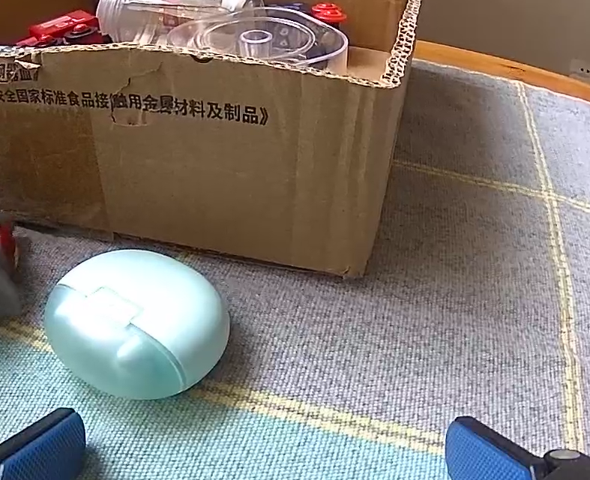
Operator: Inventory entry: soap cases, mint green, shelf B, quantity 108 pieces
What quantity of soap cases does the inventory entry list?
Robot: The inventory entry lists 108 pieces.
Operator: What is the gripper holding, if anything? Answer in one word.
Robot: Nothing
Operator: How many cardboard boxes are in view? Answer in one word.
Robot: One
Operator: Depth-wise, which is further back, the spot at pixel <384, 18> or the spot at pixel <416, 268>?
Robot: the spot at pixel <384, 18>
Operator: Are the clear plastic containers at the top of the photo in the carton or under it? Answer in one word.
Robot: In
